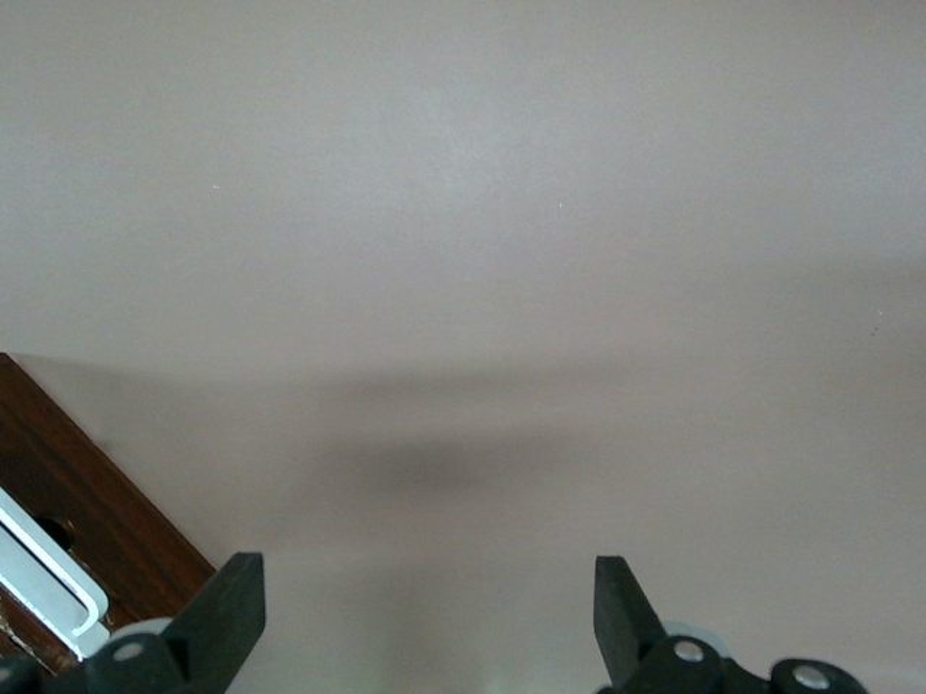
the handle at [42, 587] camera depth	42.6 centimetres.
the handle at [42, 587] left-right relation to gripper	Left.
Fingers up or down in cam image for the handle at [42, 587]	Down.
